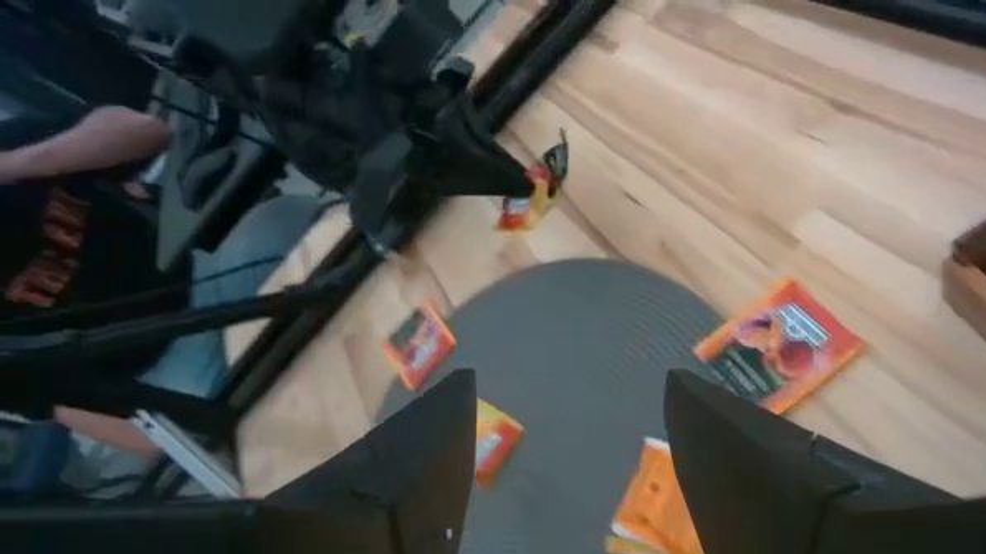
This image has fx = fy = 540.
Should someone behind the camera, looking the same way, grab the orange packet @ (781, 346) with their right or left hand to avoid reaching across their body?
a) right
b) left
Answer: a
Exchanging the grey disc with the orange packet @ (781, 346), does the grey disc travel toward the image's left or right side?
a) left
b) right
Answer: b
